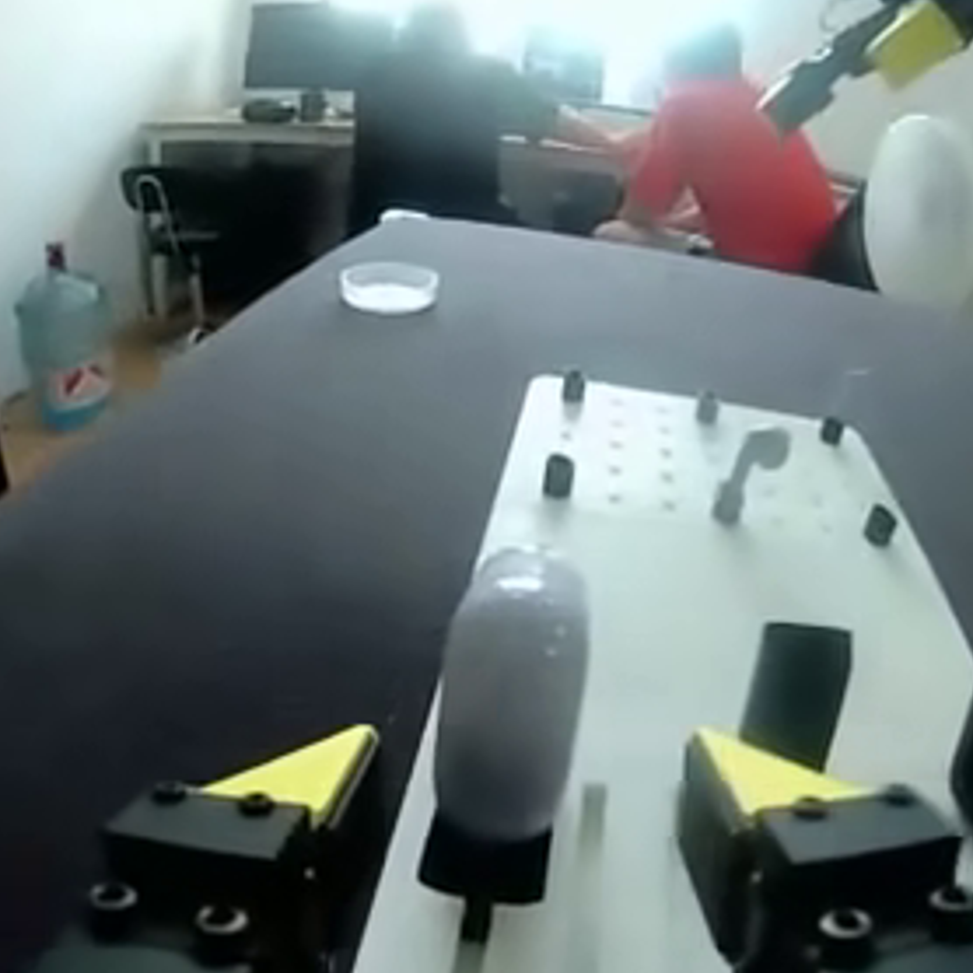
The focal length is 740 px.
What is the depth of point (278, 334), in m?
0.38
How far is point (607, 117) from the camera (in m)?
2.38
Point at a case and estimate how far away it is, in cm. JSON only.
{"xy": [505, 694], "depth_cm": 10.8}
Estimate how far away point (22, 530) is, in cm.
20.8
